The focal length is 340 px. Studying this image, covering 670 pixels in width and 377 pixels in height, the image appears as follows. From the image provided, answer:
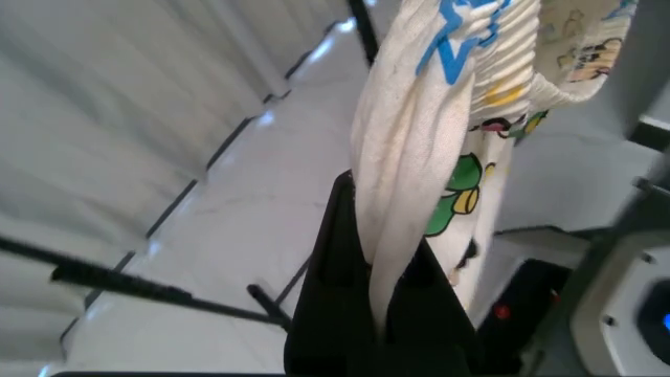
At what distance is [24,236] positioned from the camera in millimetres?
1099

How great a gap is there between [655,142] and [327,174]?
99.9 cm

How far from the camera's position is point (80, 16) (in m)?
0.937

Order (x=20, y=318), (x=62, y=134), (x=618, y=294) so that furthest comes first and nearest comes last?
(x=20, y=318), (x=62, y=134), (x=618, y=294)

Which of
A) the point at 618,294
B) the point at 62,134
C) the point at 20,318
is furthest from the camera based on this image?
the point at 20,318

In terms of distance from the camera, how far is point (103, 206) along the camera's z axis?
127.2cm

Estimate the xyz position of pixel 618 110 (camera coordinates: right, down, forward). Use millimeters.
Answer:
(893, -252, 1048)

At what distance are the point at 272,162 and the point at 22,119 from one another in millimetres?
791

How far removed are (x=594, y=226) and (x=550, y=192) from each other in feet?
0.471

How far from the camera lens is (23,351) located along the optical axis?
4.056 ft

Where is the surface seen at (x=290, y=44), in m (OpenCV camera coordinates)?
(-0.188, -0.659, 1.521)

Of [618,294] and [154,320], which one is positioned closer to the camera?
[618,294]

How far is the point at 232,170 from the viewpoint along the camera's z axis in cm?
147.6

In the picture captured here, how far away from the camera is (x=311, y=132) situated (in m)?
1.421

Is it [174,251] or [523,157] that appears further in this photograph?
[174,251]

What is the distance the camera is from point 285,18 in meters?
1.426

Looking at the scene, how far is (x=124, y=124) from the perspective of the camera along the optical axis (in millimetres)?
1174

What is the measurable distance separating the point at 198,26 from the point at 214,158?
21.82 inches

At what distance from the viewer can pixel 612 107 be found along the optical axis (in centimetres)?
105.7

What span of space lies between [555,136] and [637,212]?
0.913 m

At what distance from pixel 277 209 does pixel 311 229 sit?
173 mm

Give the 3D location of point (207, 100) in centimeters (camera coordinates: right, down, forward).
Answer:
(-50.8, -37.1, 137.8)
